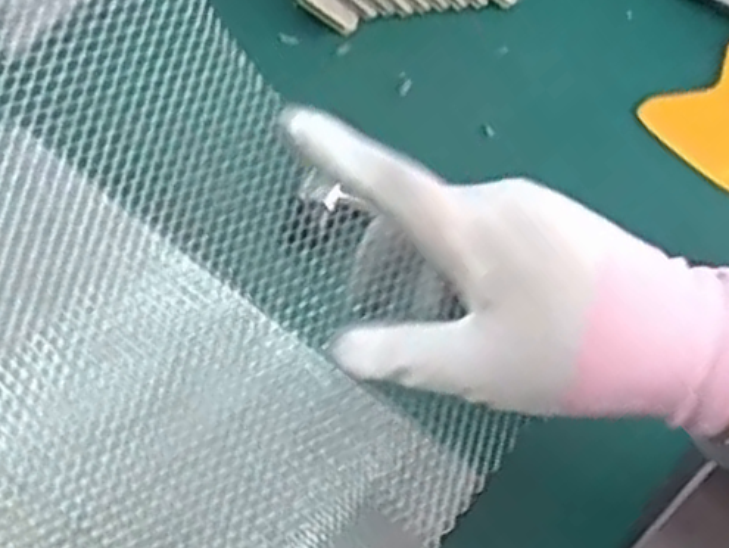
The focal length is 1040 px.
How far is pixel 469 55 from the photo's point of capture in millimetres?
631

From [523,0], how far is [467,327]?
32.6cm

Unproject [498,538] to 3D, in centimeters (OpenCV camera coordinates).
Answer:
(6.7, 13.3, 52.7)

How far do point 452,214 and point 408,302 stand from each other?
0.182 feet

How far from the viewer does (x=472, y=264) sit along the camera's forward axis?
0.37 metres

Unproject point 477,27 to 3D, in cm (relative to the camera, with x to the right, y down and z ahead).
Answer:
(6.8, -14.8, 63.1)

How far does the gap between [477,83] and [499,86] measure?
13 mm

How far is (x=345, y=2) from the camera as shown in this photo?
0.61 metres

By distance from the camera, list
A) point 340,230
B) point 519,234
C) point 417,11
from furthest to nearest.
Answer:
point 417,11
point 340,230
point 519,234

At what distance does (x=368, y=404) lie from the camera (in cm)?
39.7

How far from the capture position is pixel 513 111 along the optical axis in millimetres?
639

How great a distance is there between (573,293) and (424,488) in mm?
98

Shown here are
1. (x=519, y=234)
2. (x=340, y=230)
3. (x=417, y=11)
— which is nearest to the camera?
(x=519, y=234)

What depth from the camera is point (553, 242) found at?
14.27 inches

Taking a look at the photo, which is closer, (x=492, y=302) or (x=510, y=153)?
(x=492, y=302)

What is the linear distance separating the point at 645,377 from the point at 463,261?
75 mm

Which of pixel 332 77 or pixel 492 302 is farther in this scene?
pixel 332 77

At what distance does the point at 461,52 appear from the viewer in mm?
631

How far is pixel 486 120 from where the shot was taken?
0.64m

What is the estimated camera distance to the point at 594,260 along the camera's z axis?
14.52 inches

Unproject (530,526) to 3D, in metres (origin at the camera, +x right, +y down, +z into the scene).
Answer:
(0.084, 0.128, 0.530)

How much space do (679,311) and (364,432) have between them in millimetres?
123
